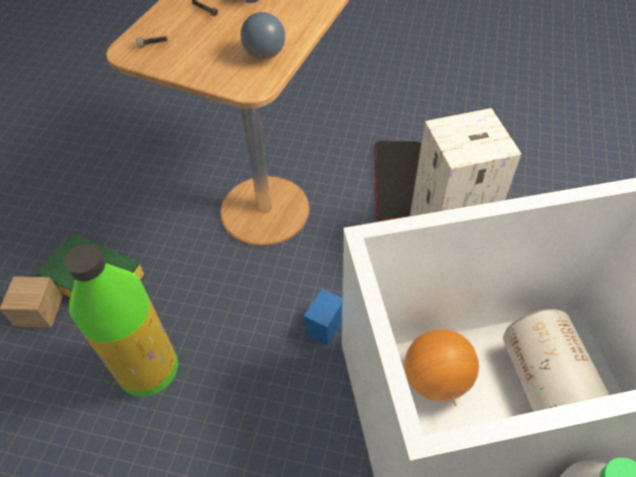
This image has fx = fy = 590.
Which is the more faraway one, the block at 31,302 or the phone at 395,178? Answer: the phone
Give me the range from the camera to the ball at 262,35. Report lengths in centimetres. Answer: 50.1 cm
distance from the phone at 395,178 to the block at 31,302 (centimetres)? Answer: 48.8 cm
